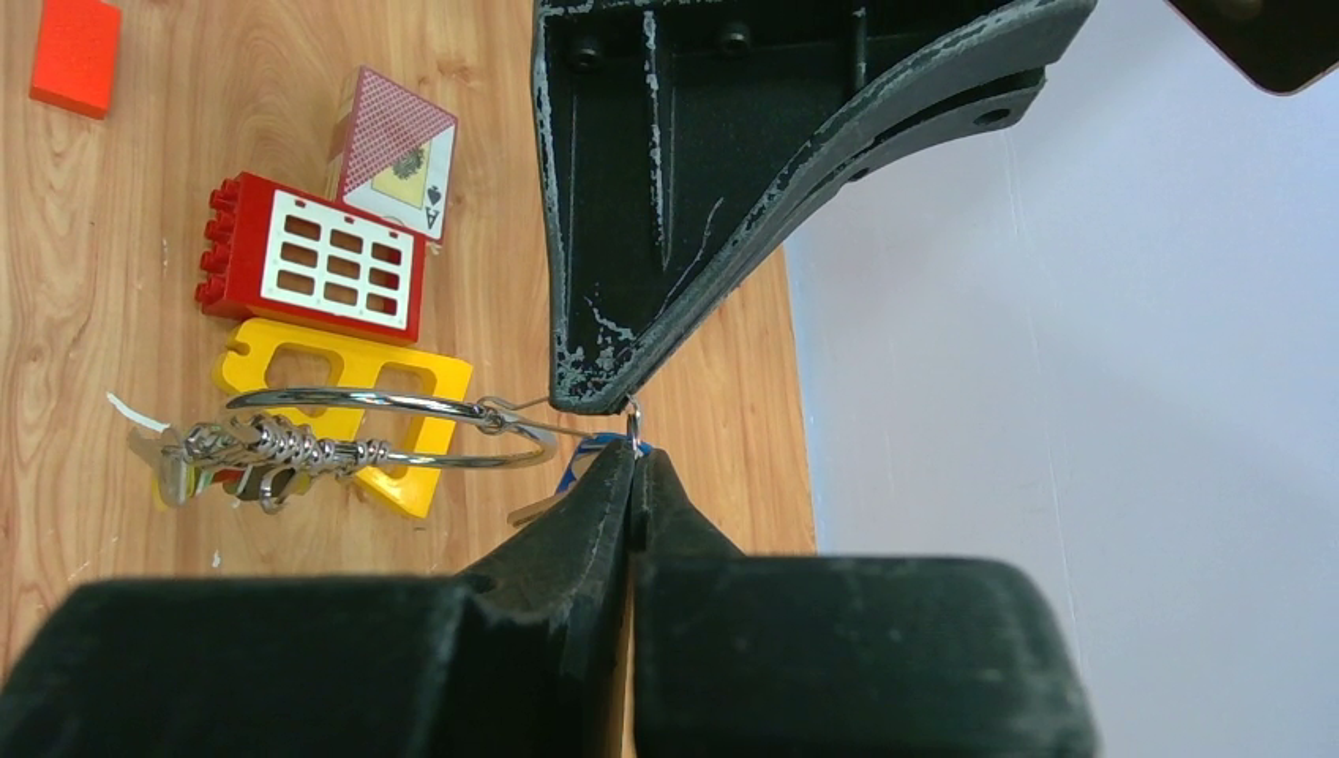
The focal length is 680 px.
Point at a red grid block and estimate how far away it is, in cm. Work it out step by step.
Position in the image: (308, 264)
Opposite edges: (305, 324), (323, 201)
Apparent span = √((323 − 305)² + (324 − 201)²) = 124 px
Real span ≈ 6.4 cm
Depth = focal length × real span ÷ apparent span = 680 × 6.4 ÷ 124 = 35.1 cm
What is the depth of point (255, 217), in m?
0.315
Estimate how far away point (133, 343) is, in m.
0.299
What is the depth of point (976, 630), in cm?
3.2
